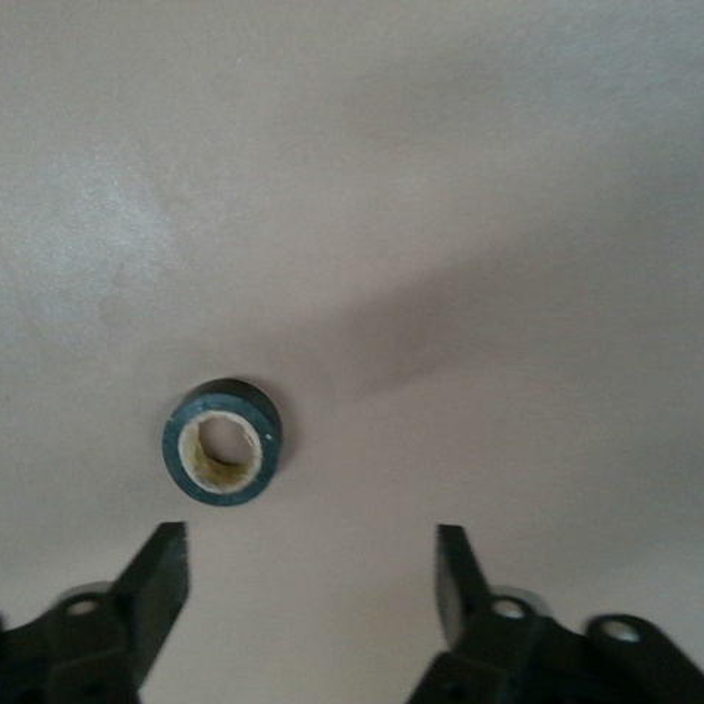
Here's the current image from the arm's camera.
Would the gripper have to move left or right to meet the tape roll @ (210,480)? Left.
